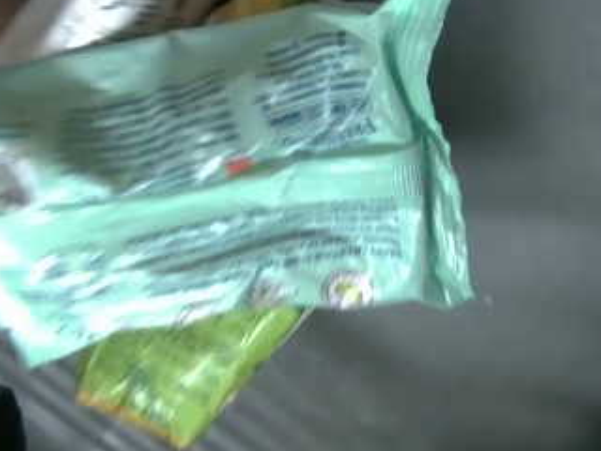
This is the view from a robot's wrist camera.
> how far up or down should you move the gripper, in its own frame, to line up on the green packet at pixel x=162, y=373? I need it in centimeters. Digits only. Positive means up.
-4.5
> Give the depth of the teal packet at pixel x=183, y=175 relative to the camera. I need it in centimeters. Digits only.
12.6
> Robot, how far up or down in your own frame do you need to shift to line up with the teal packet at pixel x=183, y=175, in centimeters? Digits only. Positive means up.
+2.2
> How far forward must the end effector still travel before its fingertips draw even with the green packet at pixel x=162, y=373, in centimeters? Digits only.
6.1
